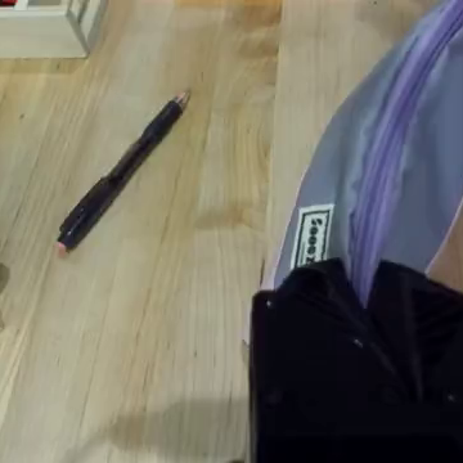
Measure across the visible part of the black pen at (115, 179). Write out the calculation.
Physical span ≈ 14.5 cm
Endpoints: (58, 247), (189, 94)
Span in the image = √((189 − 58)² + (247 − 94)²) = 201 px
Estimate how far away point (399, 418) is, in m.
0.10
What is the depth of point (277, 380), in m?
0.11
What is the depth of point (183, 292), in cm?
28.2
